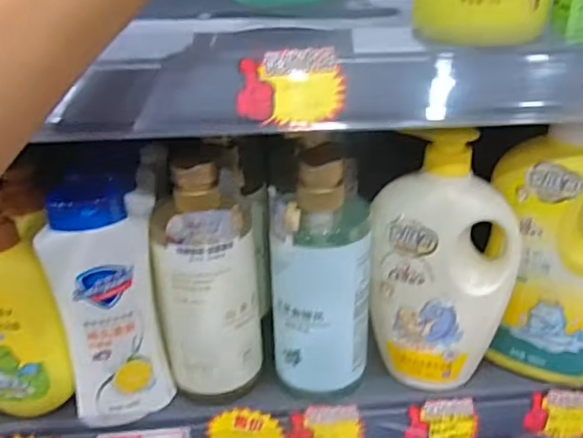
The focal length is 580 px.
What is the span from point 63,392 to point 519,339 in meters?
0.39

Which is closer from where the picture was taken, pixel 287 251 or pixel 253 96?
pixel 253 96

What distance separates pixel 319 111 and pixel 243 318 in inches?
7.96

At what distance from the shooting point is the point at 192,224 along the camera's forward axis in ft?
1.39

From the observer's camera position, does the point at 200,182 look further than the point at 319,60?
Yes

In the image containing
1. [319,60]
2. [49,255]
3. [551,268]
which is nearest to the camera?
[319,60]

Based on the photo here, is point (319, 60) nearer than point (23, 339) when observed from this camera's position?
Yes

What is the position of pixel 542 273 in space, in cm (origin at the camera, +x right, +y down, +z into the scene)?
(20.8, 4.5, 47.1)

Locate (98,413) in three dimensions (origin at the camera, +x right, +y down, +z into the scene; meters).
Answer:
(-0.158, 0.160, 0.484)

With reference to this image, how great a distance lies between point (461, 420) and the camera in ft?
1.63

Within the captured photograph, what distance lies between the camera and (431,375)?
0.50 m

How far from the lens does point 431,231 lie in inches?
17.61

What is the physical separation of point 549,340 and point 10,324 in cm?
43.9

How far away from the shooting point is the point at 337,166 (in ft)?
1.44

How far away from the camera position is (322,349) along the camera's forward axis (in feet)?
1.57

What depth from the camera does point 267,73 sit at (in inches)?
13.55

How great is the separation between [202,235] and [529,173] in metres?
0.26

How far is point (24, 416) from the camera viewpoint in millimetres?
497

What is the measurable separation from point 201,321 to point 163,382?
0.07 meters

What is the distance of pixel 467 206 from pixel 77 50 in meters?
0.30

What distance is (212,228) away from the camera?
1.403ft

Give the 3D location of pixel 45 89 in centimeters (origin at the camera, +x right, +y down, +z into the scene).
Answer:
(-10.7, -5.6, 25.8)

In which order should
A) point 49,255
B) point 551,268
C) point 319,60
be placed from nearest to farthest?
1. point 319,60
2. point 49,255
3. point 551,268
